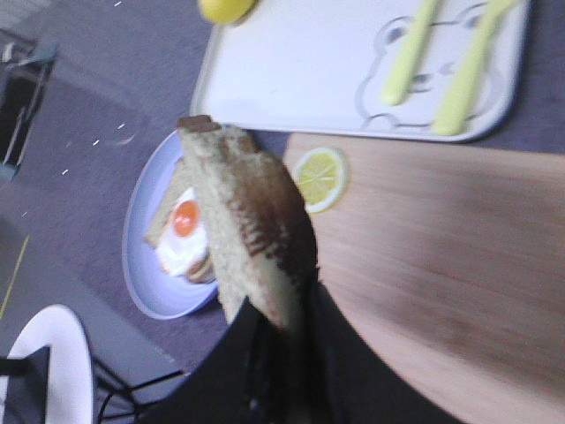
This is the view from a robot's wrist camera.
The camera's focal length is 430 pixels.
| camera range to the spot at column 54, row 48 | 1.09 m |
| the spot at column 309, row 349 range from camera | 0.08 m |
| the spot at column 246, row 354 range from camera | 0.08 m |
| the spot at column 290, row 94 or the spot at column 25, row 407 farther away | The spot at column 25, row 407 |
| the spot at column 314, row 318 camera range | 0.09 m |
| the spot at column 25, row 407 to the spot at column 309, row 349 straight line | 1.16 m |
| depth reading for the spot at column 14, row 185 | 1.02 m |
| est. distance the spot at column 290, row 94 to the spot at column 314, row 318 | 0.37 m |
